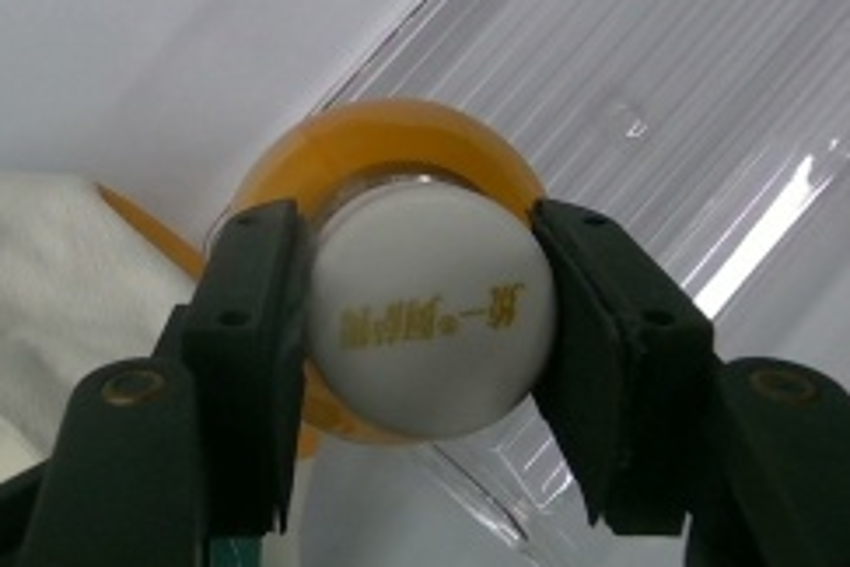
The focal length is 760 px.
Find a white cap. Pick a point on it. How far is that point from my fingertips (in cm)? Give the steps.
Where the fingertips would meet: pixel (408, 264), depth ≈ 11.4 cm
White cap: pixel (431, 278), depth ≈ 8.8 cm
Ahead = object depth - fingertip depth = 8.8 - 11.4 = -2.6 cm
Right of the fingertips ≈ 0.1 cm
Down from the fingertips ≈ 0.0 cm
Distance = √(ahead² + right² + down²) = √((-2.6)² + 0.1² + 0.0²) = 2.6 cm
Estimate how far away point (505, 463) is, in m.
0.263
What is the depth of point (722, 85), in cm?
26.8
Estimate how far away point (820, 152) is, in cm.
27.3
